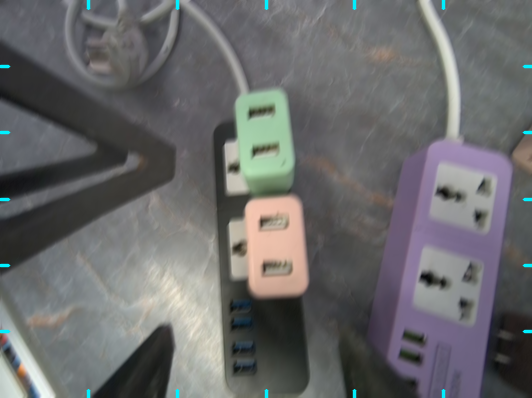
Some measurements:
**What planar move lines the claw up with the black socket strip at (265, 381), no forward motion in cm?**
0.7 centimeters to the right, then 6.0 centimeters down

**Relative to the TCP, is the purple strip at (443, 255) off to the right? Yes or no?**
yes

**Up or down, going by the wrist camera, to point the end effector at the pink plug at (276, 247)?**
up

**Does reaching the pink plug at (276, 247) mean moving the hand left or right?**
right

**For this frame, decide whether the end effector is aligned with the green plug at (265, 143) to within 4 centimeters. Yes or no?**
no

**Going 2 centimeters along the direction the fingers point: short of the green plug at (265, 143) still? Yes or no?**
yes

